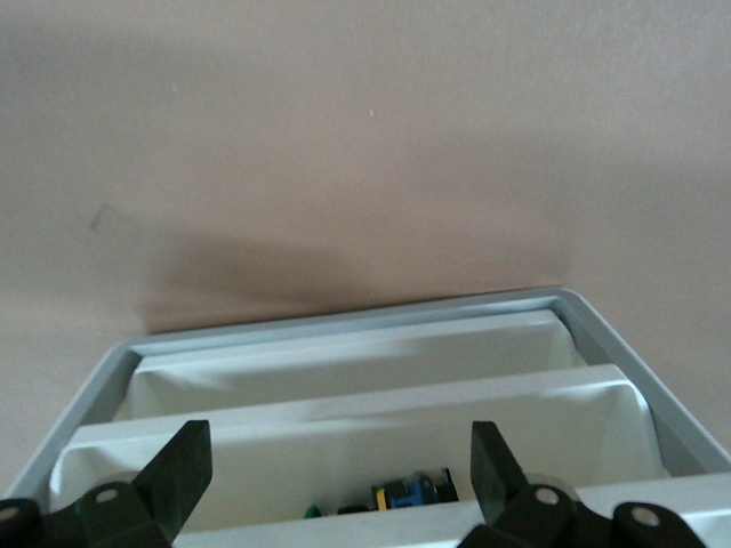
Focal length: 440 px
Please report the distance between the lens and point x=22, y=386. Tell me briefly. The distance between the lens and point x=22, y=386 is 0.296 m.
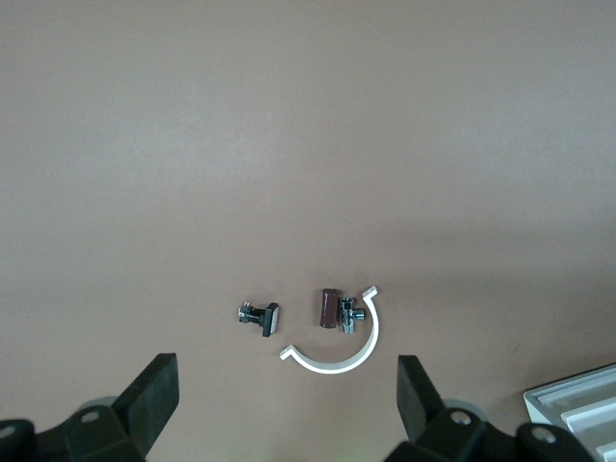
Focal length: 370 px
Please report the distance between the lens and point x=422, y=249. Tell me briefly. The distance between the lens and point x=422, y=249 is 0.617 m.
